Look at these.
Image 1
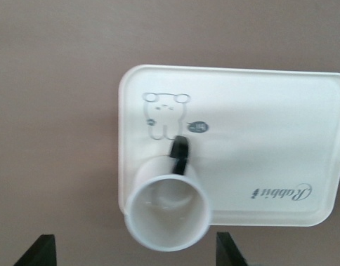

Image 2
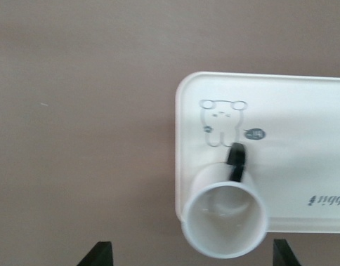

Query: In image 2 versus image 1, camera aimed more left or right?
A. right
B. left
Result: B
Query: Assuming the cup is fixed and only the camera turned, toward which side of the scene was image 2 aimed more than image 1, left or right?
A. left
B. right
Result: A
